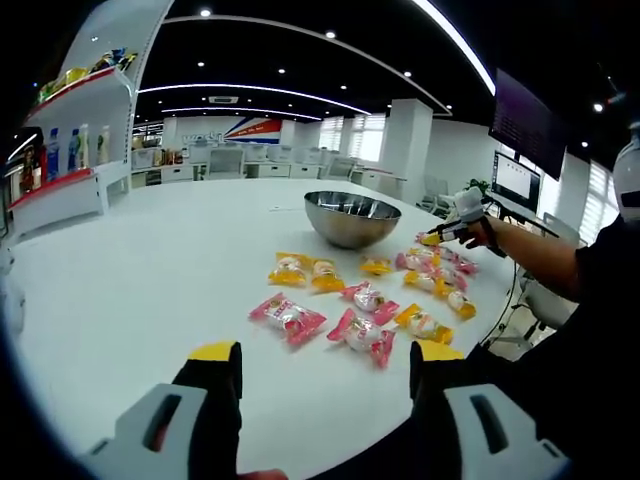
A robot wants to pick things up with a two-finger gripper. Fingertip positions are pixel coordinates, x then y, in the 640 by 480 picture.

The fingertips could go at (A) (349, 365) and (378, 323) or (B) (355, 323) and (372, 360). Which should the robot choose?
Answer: A

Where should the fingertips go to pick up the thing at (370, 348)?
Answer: [[345, 366], [370, 317]]

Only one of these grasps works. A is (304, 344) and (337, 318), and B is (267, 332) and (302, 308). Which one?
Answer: B

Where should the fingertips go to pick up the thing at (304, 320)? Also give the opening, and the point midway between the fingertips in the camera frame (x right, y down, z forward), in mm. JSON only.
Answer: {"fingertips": [[256, 336], [307, 303]], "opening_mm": 81, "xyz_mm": [-47, 85, 223]}

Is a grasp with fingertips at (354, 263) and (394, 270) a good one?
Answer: Yes

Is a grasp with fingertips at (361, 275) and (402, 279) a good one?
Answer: No

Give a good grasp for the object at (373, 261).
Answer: [[360, 263], [392, 271]]

